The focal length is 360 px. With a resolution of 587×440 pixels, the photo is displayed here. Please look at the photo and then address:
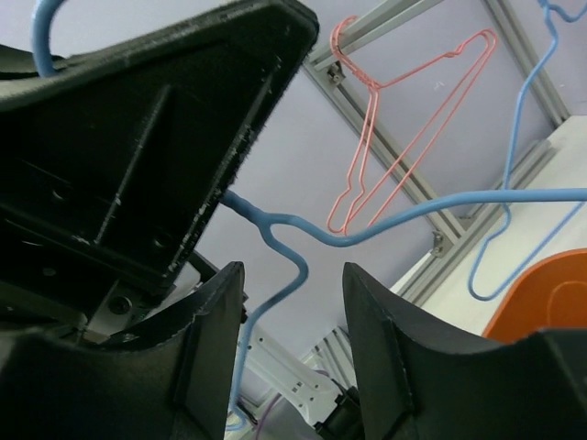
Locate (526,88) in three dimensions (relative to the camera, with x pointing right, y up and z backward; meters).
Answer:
(0.515, 0.304, -0.795)

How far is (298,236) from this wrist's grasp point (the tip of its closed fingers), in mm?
633

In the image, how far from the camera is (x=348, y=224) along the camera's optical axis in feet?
2.614

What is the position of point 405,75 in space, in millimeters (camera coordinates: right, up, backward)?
(217, 296, -712)

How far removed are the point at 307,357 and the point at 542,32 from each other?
0.874 metres

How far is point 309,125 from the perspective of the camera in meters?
0.709

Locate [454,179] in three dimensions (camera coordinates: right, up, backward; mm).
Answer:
(367, 105, -835)

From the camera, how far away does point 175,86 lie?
85 mm

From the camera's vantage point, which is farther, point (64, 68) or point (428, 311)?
point (428, 311)

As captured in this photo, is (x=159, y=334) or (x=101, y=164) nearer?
(x=159, y=334)

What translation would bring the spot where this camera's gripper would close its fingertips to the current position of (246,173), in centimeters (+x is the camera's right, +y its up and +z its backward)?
(-9.8, 11.8, -56.0)

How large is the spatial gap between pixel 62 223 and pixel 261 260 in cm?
68.3

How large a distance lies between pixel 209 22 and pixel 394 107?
73.4cm

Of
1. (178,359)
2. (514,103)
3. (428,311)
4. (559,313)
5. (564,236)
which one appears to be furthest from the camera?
(514,103)

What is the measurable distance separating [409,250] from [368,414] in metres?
0.802

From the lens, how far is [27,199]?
0.096 metres

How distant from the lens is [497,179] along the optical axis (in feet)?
2.827

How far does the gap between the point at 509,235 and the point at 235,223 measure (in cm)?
55.3

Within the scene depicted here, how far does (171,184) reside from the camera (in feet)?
0.328

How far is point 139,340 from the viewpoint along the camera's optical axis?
71mm

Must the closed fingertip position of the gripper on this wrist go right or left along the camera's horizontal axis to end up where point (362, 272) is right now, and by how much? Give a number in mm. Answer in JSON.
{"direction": "right", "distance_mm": 25}

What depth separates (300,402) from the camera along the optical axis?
508 mm

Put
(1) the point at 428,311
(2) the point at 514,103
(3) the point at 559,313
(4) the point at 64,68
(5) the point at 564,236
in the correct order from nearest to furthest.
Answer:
(4) the point at 64,68, (3) the point at 559,313, (5) the point at 564,236, (1) the point at 428,311, (2) the point at 514,103

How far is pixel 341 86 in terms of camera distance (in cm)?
62.3

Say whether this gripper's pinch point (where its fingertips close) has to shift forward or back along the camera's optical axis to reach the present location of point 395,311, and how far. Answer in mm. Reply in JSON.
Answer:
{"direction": "back", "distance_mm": 57}

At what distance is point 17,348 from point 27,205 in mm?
78
